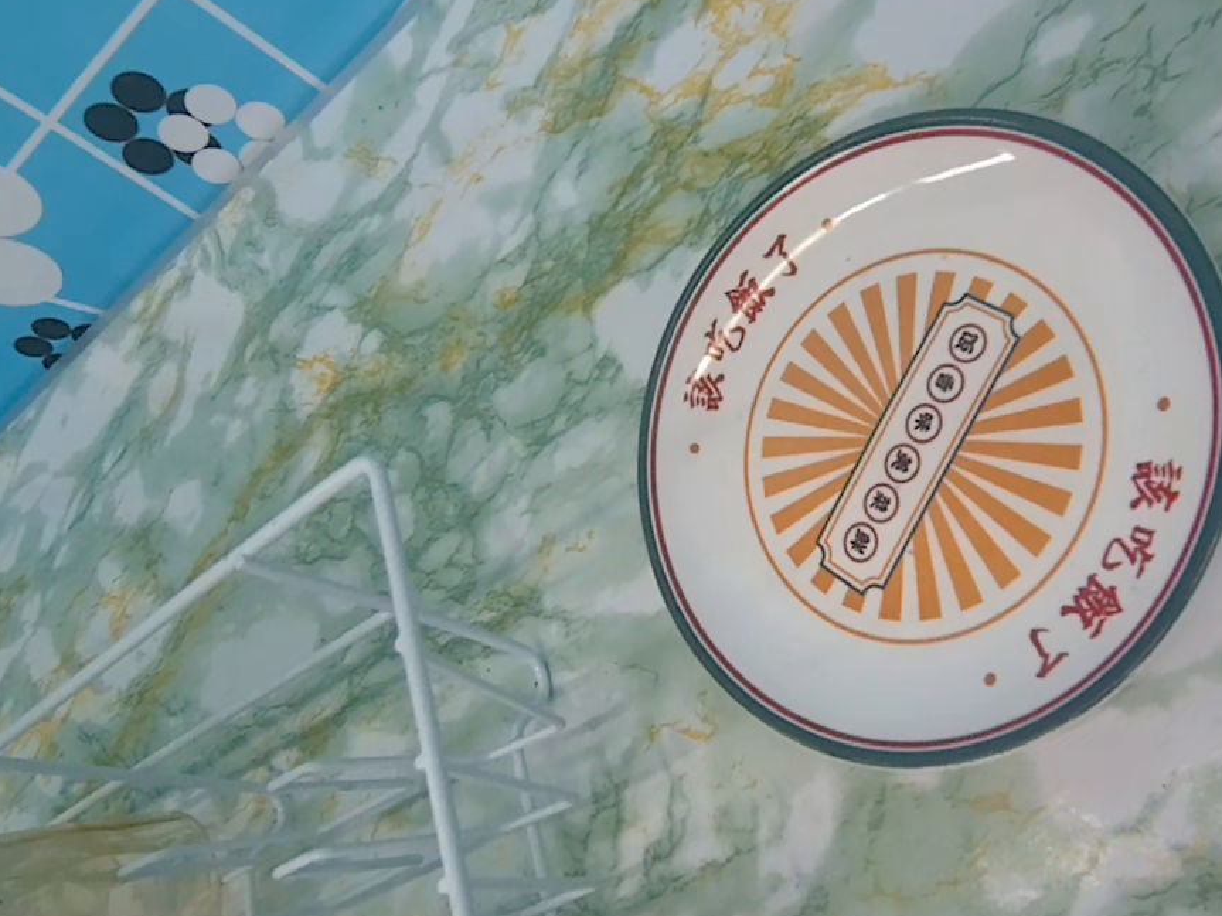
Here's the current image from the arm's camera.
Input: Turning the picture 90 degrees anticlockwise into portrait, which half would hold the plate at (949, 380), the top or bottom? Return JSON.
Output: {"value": "top"}
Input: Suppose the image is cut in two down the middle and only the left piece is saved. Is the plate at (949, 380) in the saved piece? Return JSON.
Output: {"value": "no"}
